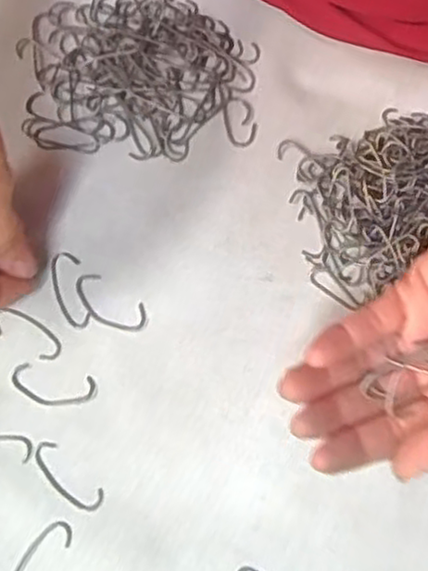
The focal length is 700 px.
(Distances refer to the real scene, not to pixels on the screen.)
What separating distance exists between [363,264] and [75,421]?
0.495 feet

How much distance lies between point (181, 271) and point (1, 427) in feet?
0.350

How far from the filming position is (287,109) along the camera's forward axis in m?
0.349

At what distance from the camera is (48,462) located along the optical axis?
0.327 m

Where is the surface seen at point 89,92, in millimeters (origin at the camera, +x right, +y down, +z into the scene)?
(-65, -101, 355)

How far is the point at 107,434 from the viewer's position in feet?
1.079

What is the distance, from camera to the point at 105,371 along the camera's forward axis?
33.3 cm

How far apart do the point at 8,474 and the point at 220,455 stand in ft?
0.309

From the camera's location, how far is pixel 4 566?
321mm

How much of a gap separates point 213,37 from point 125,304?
0.484ft

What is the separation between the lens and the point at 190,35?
354mm

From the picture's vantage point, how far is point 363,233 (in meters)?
0.331

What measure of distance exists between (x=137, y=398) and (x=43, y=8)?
0.211 metres

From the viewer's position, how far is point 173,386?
33.1 cm

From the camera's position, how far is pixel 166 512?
0.322 meters

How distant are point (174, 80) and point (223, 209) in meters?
0.075

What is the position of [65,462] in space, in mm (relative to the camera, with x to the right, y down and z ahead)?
(-66, 77, 327)

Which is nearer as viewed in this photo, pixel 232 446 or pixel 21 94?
pixel 232 446

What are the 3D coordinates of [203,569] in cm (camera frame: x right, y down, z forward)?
(-0.4, 11.8, 31.6)
